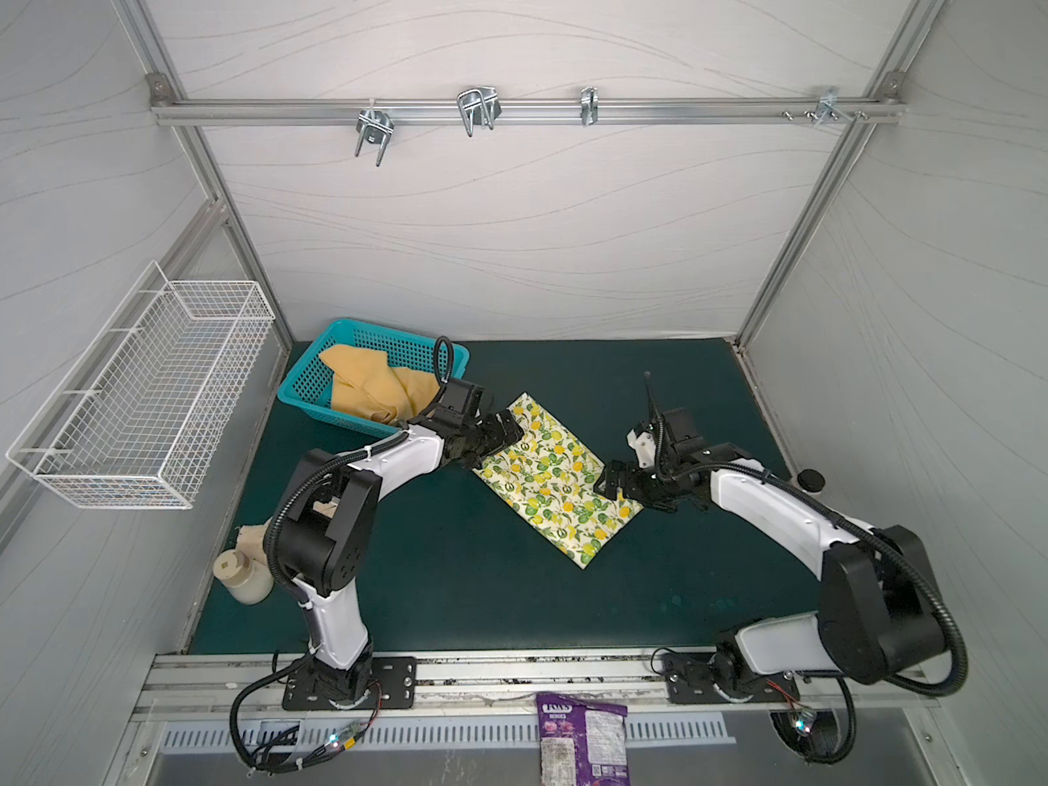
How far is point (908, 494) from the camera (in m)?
0.774
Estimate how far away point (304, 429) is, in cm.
106.0
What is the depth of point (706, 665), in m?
0.763
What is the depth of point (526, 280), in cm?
113.4
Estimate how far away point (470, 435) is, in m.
0.816
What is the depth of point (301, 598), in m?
0.527
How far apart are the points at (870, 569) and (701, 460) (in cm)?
22.6
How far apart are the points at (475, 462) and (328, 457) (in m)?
0.379
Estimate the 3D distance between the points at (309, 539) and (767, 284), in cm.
112.2
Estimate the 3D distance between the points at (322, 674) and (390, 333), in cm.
71.6
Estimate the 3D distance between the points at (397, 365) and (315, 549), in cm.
71.7
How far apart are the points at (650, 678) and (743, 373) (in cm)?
75.5
